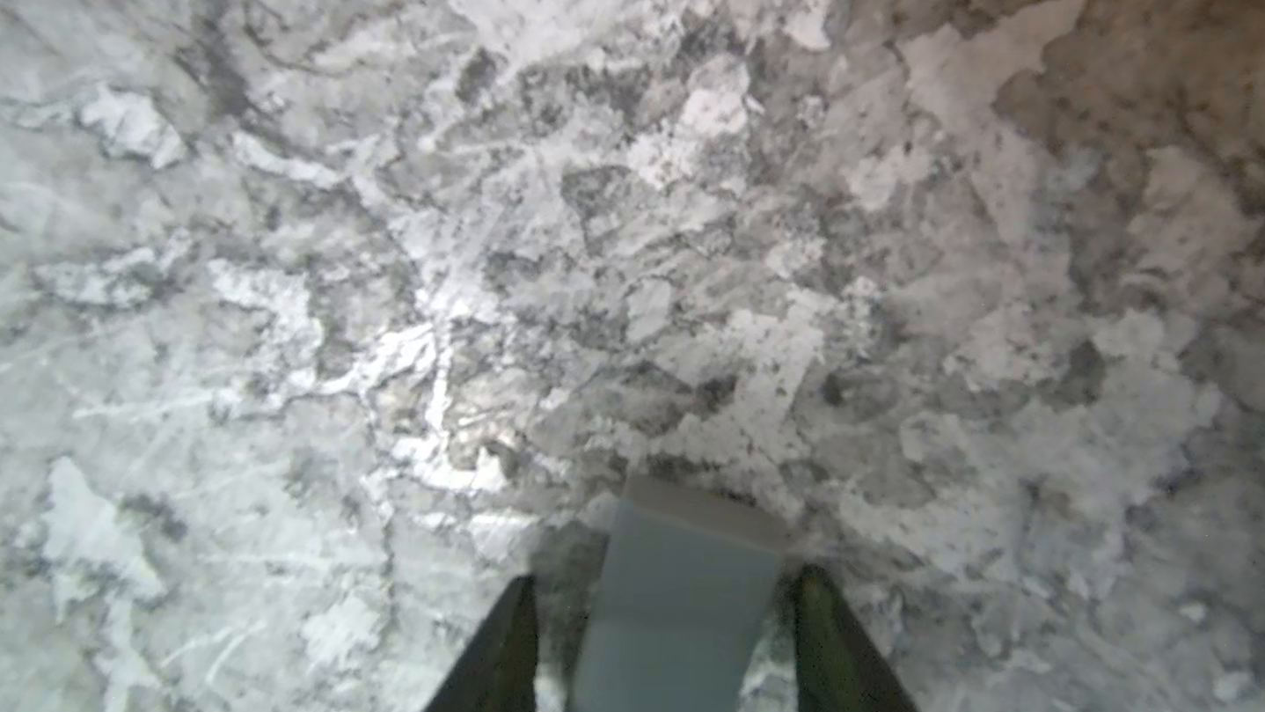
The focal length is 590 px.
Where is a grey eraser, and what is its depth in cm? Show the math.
Position in the image: (692, 565)
Edges: (590, 620), (746, 668)
Apparent span = √((746 - 590)² + (668 - 620)²) = 163 px
Physical span ≈ 2.4 cm
Distance = focal length · physical span / apparent span = 590 · 2.4 / 163 = 8.7 cm
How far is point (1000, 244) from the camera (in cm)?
9.0
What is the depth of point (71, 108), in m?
0.091
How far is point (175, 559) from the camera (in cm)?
10.0
